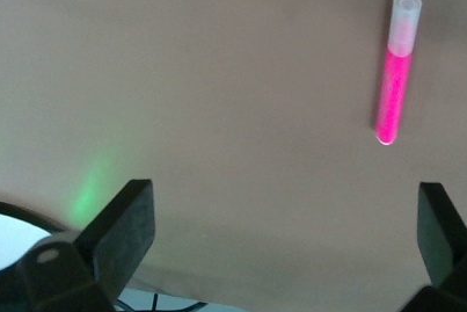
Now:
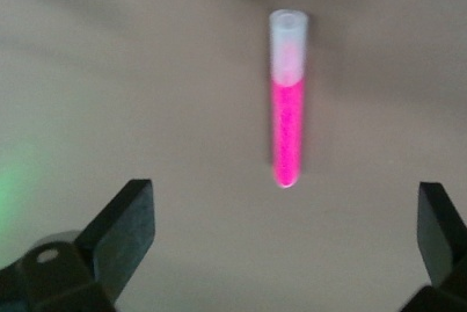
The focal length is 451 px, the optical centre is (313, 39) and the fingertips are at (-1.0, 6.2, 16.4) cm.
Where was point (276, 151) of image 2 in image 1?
[381, 113]
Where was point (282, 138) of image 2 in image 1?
[389, 102]
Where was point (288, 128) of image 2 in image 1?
[397, 92]
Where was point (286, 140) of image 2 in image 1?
[393, 103]
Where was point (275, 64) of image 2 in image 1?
[391, 37]
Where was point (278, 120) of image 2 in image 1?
[388, 86]
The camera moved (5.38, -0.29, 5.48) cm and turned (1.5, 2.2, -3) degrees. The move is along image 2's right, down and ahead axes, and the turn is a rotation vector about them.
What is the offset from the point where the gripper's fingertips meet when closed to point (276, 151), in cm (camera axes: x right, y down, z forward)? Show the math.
Match in image 1: (381, 113)
Lens distortion: small
Without the rotation = (381, 113) rotated by (-1.5, -2.2, 3) degrees = (359, 128)
Disparity in x = 359 - 276 = 83 px
Pixels from centre = 359 - 313 = 46 px
Depth = (focal length * move right - pixels from centre * move ahead) / disparity = (451 * 5.38 - 46 * 5.48) / 83 = (2426.38 - 252.08) / 83 = 2174.3 / 83 = 26.2 cm
Right of the camera = (x - centre x) * depth / focal length = (276 - 313) * 26.2 / 451 = -2.1 cm
Down from the camera = (y - centre y) * depth / focal length = (151 - 39) * 26.2 / 451 = 6.5 cm
From the fingertips = (right, down, depth) - fingertips = (-2.1, 6.5, 26.2) - (-1.0, 6.2, 16.4) = (-1.1, 0.3, 9.8) cm
Between the fingers? no
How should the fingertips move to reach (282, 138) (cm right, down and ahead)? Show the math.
Match in image 1: (389, 102)
Lens distortion: small
Without the rotation = (389, 102) rotated by (-1.5, -2.2, 3) degrees = (368, 117)
Disparity in x = 368 - 282 = 86 px
Pixels from centre = 368 - 313 = 55 px
Depth = (focal length * move right - pixels from centre * move ahead) / disparity = (451 * 5.38 - 55 * 5.48) / 86 = (2426.38 - 301.4) / 86 = 2124.98 / 86 = 24.7 cm
Right of the camera = (x - centre x) * depth / focal length = (282 - 313) * 24.7 / 451 = -1.7 cm
Down from the camera = (y - centre y) * depth / focal length = (138 - 39) * 24.7 / 451 = 5.4 cm
From the fingertips = (right, down, depth) - fingertips = (-1.7, 5.4, 24.7) - (-1.0, 6.2, 16.4) = (-0.7, -0.8, 8.3) cm
Between the fingers? no
